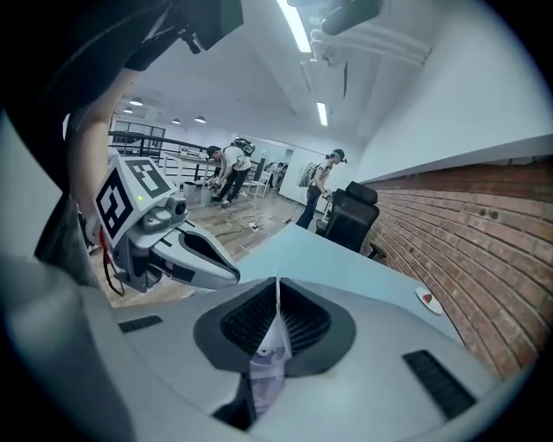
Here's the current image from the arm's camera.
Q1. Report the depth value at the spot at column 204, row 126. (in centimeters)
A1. Around 435.7 cm.

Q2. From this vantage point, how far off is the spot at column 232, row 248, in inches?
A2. 56.7 in, roughly.

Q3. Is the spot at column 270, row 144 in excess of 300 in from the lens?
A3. no

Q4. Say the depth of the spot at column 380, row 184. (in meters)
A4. It's 1.607 m away.

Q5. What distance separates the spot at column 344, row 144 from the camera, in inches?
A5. It's about 137.5 in away.

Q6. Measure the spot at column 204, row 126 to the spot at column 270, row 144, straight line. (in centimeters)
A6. Straight line: 297.0 cm.

